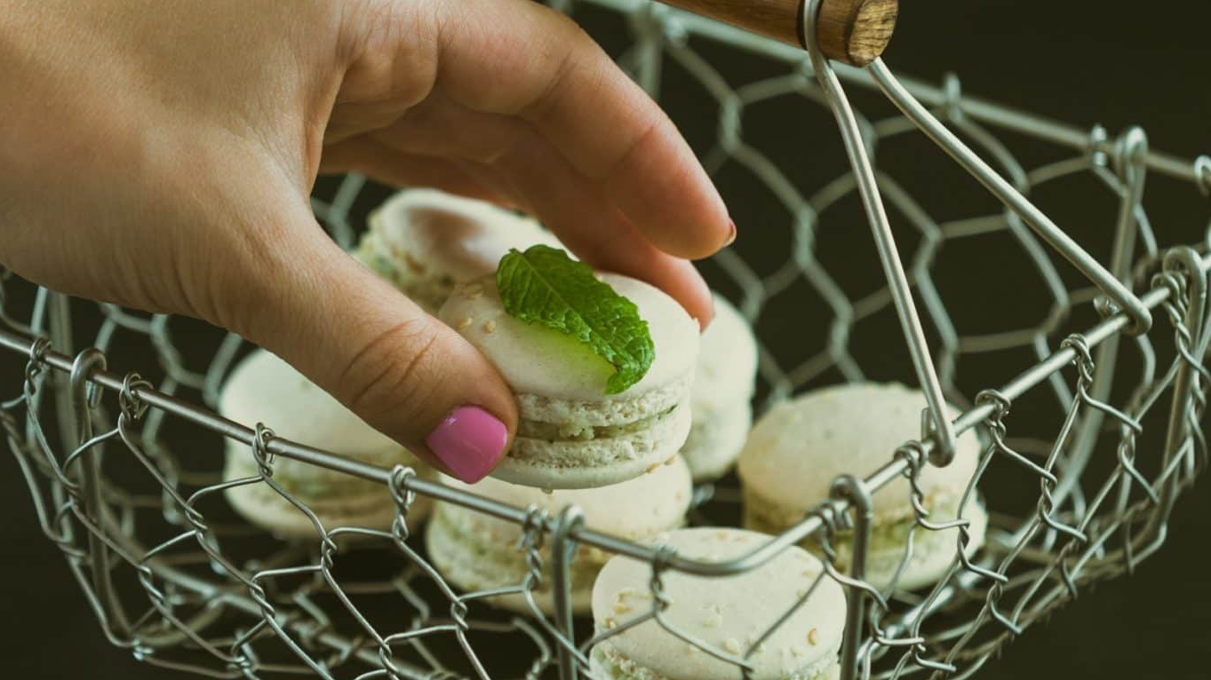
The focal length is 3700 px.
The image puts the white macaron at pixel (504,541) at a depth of 0.633 m.
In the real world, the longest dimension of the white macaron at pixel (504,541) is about 0.045 m.
